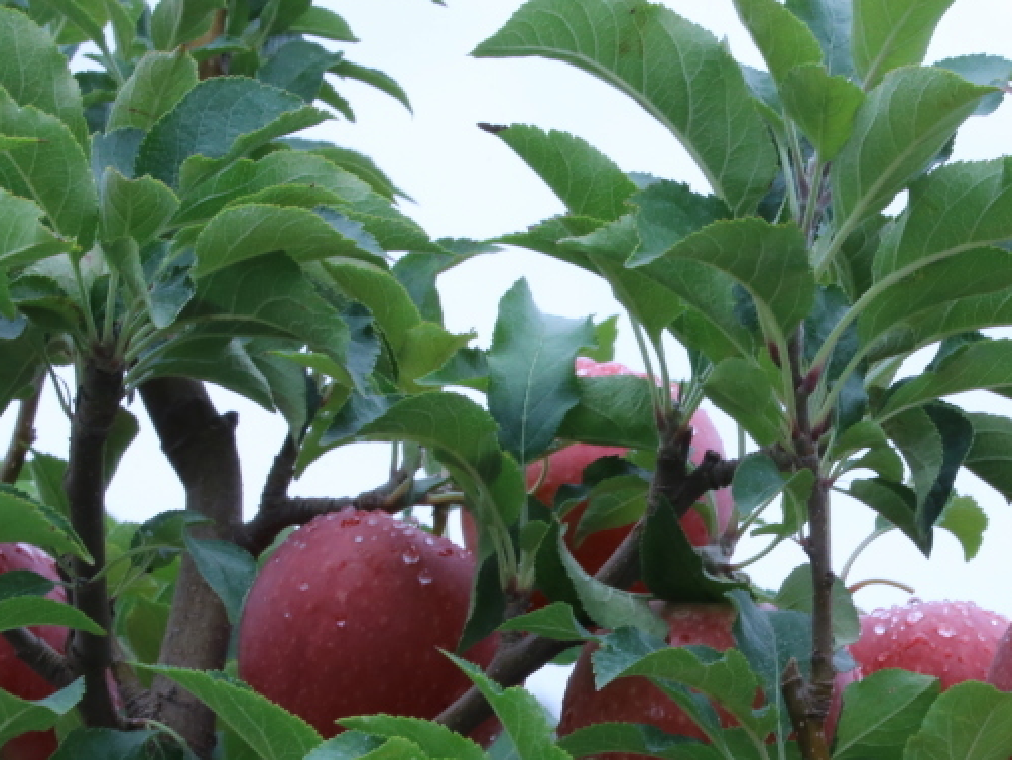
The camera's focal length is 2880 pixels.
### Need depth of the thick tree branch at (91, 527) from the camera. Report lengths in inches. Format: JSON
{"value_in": 27.2}

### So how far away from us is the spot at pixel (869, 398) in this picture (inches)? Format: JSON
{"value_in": 25.5}

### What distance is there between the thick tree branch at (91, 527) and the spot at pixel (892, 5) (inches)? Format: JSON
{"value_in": 9.1}

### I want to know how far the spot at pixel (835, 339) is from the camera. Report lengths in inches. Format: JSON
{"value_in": 24.5}

